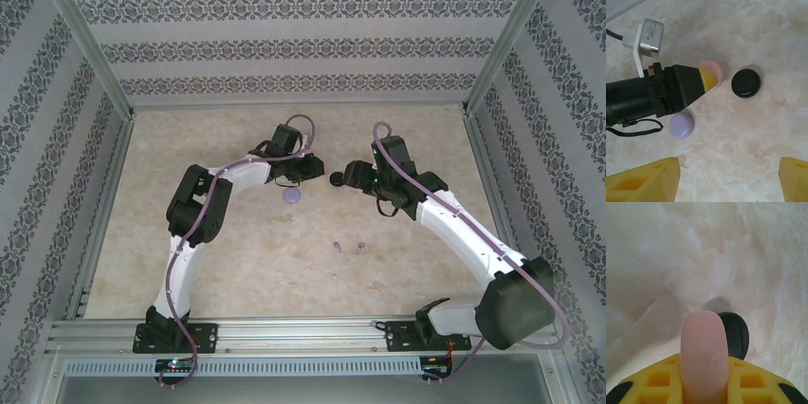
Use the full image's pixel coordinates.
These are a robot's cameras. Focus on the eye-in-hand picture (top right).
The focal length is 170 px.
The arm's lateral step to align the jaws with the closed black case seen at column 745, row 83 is 2.8 cm right.
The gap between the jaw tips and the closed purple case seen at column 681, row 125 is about 22.8 cm.
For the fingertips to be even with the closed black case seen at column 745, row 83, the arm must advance 18.4 cm.
